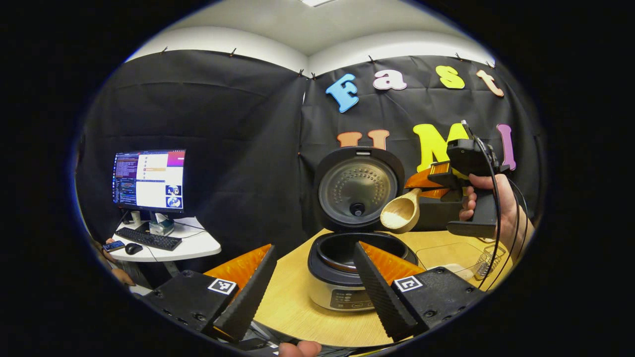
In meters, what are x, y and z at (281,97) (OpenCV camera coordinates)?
(-0.251, -0.662, 0.949)

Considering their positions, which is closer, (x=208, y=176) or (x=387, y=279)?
(x=387, y=279)

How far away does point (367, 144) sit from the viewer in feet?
2.777

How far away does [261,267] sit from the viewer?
3.77 inches

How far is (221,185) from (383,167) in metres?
0.799

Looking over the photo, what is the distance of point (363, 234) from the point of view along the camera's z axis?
370 millimetres

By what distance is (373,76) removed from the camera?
2.583 ft

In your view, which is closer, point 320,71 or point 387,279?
point 387,279

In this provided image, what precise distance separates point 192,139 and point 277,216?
2.413ft

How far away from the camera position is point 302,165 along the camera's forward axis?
1.045 meters

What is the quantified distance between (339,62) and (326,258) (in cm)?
154.2

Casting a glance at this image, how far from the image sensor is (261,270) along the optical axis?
3.60 inches

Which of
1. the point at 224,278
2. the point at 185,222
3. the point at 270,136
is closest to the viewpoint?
the point at 224,278

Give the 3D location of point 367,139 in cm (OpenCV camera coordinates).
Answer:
(29.5, -26.5, 84.5)

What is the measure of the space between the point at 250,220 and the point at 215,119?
688 millimetres

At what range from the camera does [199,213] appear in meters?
0.673

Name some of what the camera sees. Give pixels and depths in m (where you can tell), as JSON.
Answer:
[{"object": "monitor", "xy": [149, 179]}, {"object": "counter", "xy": [297, 302]}, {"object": "wooden spoon", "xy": [401, 213]}, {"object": "open rice cooker", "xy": [347, 267], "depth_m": 0.221}]

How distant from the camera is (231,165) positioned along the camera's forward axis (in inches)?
30.90
